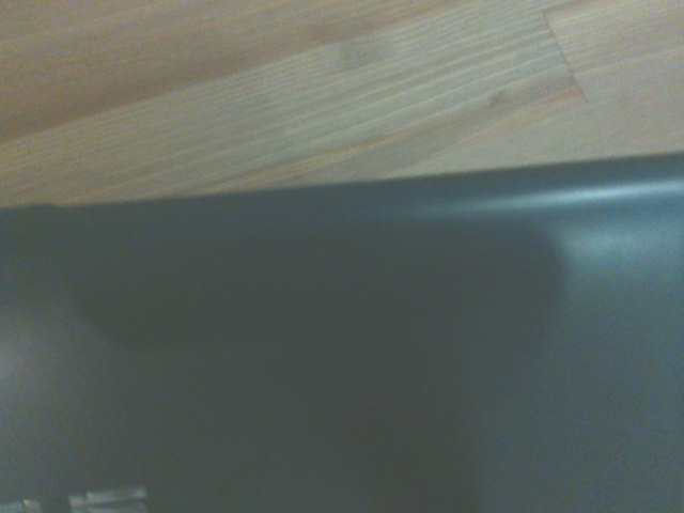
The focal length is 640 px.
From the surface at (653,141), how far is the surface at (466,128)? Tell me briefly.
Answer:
Looks like 0.082 m.
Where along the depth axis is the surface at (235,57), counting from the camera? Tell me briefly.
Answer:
0.268 m or so.
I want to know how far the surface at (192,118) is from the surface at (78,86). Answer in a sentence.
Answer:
I'd say 0.046 m.
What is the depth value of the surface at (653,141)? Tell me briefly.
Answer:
About 0.281 m from the camera.
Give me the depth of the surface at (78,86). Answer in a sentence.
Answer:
It's about 0.258 m away.
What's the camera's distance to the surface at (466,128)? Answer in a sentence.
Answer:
That's 0.273 m.
